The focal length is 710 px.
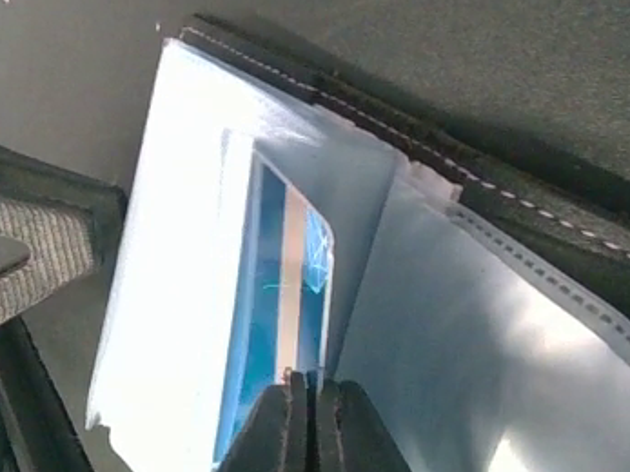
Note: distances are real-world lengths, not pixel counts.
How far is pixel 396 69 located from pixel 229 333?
0.056m

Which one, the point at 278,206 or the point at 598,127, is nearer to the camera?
the point at 598,127

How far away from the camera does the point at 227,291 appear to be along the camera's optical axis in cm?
13.2

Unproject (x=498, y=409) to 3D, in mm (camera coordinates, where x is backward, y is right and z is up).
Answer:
(-96, 24, -23)

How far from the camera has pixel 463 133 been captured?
0.108 meters

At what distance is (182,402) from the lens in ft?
0.475

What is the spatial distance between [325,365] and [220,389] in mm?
28

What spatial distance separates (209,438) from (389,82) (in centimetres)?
7.5

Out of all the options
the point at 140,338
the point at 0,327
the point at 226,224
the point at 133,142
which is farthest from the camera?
the point at 0,327

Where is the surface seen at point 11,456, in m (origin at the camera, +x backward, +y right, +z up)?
(-0.296, -0.125, -0.091)

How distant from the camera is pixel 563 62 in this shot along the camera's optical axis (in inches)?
3.70

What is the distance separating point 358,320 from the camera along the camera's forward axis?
0.380ft

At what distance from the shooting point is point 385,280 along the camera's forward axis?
4.40 inches

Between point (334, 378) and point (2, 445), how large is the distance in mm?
229

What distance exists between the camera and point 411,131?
0.375ft

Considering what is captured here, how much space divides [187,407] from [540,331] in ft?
0.257

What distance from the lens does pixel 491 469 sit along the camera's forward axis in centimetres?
9.8

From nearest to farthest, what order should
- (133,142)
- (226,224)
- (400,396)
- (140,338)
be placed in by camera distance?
(400,396) → (226,224) → (140,338) → (133,142)

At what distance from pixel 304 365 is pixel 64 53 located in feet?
0.574

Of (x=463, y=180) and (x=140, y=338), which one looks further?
(x=140, y=338)

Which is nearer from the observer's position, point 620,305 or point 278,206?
point 620,305

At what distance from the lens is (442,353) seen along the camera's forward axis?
0.103 metres

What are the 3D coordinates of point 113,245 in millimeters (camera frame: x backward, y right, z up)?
(-188, -53, -3)
